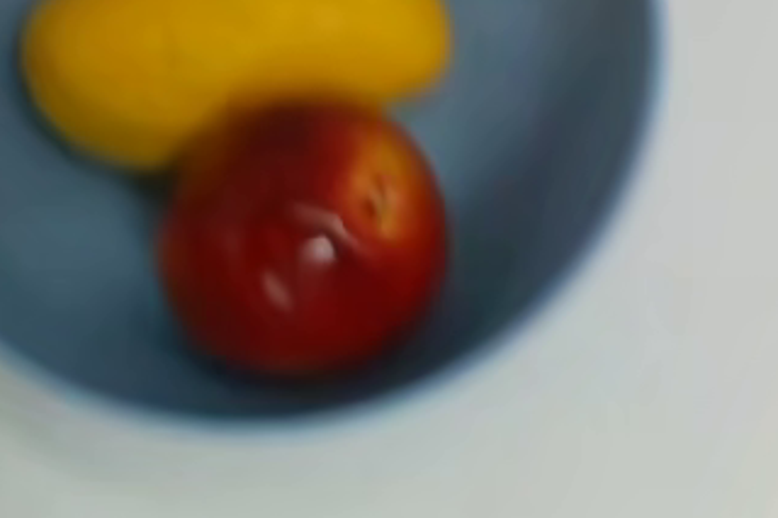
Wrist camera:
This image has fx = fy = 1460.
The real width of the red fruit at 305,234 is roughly 72 millimetres.
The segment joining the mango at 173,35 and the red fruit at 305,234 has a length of 66 millimetres.
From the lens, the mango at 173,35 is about 375 millimetres away.
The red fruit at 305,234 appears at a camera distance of 354 millimetres.
